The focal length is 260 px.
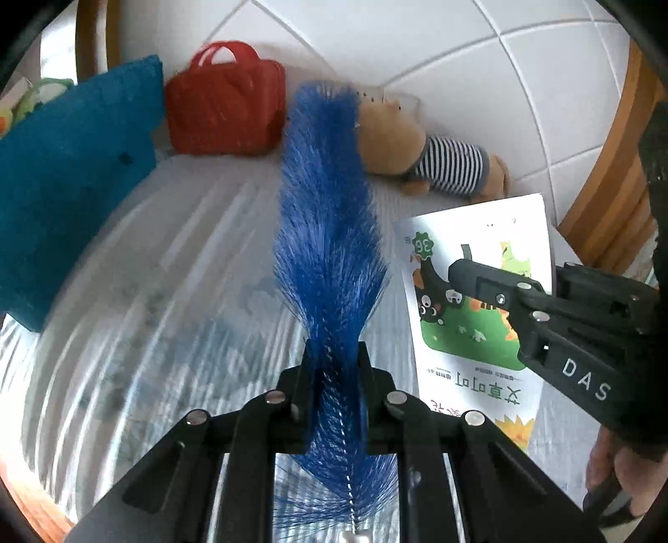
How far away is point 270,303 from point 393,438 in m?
0.26

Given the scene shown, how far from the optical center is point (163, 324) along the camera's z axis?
27.3 cm

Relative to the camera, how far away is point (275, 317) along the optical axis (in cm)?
30.0

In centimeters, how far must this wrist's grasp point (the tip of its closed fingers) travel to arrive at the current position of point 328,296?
2.7

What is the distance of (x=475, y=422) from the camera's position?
2.51 inches

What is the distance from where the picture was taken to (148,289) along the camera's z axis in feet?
0.97

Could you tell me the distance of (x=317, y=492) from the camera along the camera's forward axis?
184 mm

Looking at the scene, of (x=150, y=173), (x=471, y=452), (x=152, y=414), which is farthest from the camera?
(x=150, y=173)

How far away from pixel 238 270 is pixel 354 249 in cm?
23.5

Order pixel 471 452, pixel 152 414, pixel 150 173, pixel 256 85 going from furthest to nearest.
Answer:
pixel 150 173, pixel 256 85, pixel 152 414, pixel 471 452

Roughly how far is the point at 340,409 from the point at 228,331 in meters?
0.22

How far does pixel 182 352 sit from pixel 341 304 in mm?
231

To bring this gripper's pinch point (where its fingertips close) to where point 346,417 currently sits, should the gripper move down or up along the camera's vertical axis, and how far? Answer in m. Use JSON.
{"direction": "down", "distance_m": 0.025}

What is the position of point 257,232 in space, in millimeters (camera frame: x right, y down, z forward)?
(-118, -76, 384)

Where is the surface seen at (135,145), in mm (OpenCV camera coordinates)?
(-398, -273, 346)

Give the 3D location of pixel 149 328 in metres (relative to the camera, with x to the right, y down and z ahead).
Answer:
(-0.238, 0.062, 0.265)

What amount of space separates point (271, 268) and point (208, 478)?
0.31 metres

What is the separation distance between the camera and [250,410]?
0.07m

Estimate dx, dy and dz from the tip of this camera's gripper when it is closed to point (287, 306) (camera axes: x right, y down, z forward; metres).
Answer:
(-0.055, -0.004, 0.181)

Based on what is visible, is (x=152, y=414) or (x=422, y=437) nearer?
(x=422, y=437)

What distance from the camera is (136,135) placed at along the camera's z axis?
0.33 metres

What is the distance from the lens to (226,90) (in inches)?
14.91

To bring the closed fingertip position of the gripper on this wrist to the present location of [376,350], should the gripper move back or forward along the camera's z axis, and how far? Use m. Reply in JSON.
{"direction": "forward", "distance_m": 0.156}

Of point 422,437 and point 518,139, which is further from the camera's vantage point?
point 518,139

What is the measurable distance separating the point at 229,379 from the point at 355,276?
0.20 metres

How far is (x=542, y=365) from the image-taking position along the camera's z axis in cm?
8.4

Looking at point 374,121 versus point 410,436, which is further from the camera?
point 374,121
